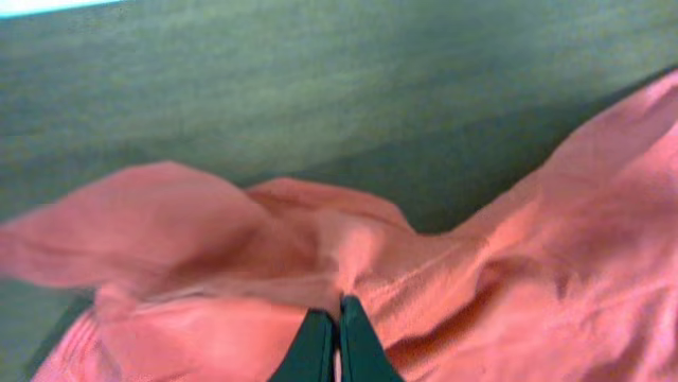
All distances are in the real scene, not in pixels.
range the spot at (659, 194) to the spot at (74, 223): 0.40 metres
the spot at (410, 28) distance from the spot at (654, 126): 0.20 metres
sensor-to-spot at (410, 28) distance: 0.26 metres
